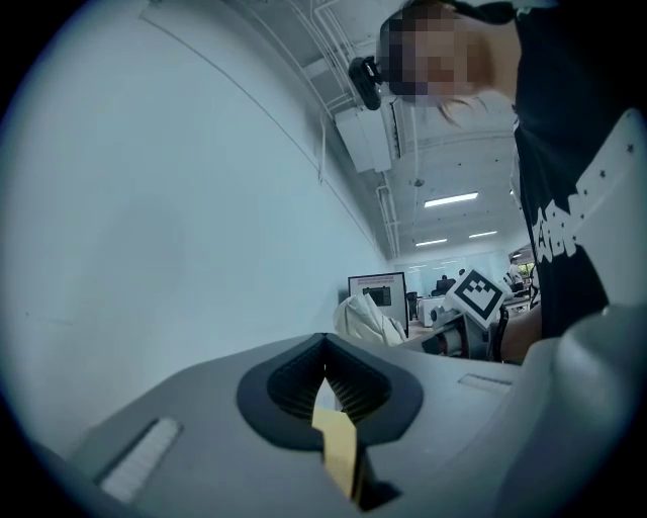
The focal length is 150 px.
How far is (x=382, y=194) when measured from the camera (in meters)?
2.60

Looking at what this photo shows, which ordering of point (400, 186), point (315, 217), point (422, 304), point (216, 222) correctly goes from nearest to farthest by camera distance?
point (216, 222), point (315, 217), point (422, 304), point (400, 186)

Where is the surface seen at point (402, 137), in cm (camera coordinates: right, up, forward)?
(103.5, 159.3, 156.1)

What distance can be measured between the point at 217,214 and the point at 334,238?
1.00 meters

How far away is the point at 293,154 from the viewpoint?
0.93 metres

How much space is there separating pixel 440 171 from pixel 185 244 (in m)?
4.42

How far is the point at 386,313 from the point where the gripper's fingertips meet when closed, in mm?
1035

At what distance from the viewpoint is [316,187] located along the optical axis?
117.9 cm

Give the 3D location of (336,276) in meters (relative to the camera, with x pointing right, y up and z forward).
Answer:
(0.098, -0.156, 1.247)

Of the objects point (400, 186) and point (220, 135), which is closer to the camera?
point (220, 135)

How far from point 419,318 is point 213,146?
189.2 centimetres

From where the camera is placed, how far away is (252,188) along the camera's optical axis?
23.56 inches

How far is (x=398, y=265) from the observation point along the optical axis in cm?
569.1

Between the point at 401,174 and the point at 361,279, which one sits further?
the point at 401,174

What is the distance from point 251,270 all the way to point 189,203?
315 millimetres

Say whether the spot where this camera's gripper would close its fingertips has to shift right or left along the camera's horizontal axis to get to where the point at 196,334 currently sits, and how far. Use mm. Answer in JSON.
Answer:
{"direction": "left", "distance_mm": 374}

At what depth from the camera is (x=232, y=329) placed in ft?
1.43

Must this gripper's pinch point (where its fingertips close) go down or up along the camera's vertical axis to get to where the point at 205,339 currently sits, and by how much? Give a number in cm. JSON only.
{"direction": "down", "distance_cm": 18.9}

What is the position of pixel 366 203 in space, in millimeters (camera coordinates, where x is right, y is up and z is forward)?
(1081, 1385, 3703)

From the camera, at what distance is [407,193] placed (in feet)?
11.58

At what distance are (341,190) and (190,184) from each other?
176.5 centimetres

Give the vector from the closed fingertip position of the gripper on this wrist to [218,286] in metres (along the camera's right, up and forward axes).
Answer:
(-0.345, -0.039, 0.317)

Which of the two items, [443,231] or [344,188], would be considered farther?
[443,231]

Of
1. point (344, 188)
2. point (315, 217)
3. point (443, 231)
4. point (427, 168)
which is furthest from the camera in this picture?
point (443, 231)

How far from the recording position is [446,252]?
16.209 ft

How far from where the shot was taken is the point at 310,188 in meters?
1.08

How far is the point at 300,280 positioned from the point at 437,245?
20.765 ft
